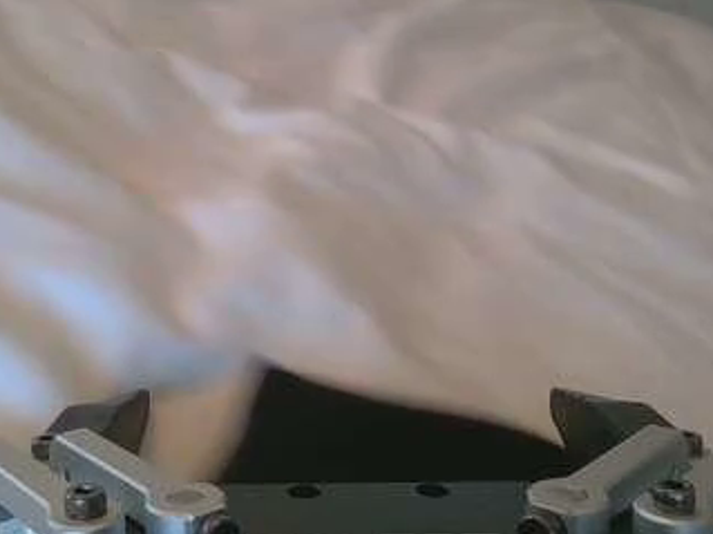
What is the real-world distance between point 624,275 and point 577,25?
0.614 metres

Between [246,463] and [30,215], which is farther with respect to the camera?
[30,215]

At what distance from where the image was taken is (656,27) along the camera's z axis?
115.5 centimetres

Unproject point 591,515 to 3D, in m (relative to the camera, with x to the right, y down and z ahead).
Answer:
(0.032, 0.034, 0.126)

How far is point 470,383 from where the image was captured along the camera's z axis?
0.244 m

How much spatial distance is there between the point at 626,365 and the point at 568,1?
865mm

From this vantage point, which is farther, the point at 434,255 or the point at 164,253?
the point at 434,255

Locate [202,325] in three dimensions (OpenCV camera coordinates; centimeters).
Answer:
(-4.0, 1.5, 23.0)

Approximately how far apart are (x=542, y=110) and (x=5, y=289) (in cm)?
38.1

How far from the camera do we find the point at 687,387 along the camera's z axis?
0.277 meters

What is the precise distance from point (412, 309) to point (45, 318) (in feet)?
0.349

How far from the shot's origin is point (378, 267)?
0.282 meters

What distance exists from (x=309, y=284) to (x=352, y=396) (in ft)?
0.150

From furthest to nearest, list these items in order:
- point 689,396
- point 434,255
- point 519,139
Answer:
point 519,139 > point 434,255 > point 689,396

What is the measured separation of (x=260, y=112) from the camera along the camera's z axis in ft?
1.250

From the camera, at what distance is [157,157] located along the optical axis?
32.4 cm

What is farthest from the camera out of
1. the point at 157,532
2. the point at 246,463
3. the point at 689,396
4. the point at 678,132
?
the point at 678,132

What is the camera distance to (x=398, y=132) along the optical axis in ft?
1.257

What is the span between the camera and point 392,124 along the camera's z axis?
0.396 metres

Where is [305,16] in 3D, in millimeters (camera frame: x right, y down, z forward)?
(-36, -174, 603)

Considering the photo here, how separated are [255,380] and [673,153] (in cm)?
37.3

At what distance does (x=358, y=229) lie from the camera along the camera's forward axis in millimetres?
299

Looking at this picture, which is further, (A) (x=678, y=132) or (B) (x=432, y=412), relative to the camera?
(A) (x=678, y=132)
